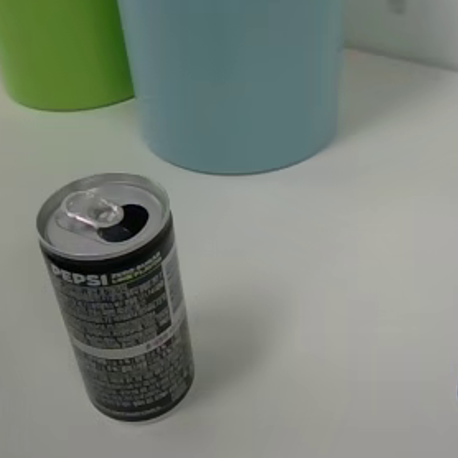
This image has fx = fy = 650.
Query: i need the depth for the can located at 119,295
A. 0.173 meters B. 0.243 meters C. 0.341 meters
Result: B.
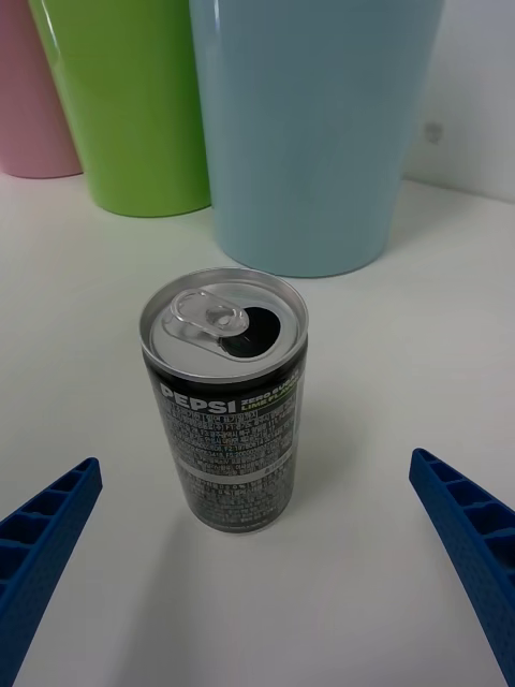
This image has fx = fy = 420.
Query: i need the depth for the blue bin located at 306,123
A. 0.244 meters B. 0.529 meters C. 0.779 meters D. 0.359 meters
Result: A.
